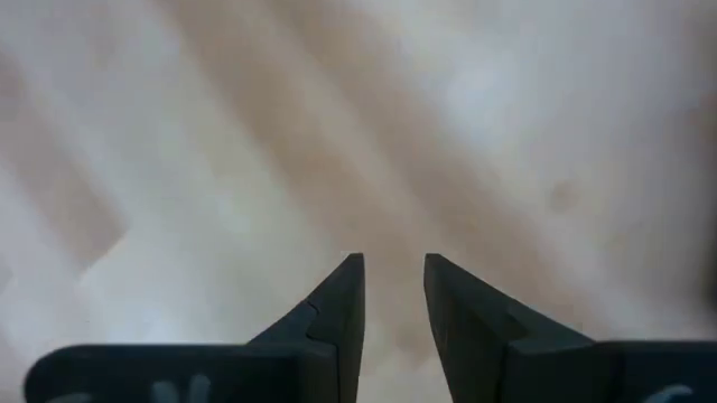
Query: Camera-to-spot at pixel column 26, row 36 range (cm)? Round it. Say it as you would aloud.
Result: twenty-one centimetres
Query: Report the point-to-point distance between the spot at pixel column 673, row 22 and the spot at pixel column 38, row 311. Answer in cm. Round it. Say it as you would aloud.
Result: thirty-six centimetres
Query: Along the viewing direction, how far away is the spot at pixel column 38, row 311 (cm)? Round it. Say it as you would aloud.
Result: twenty-one centimetres
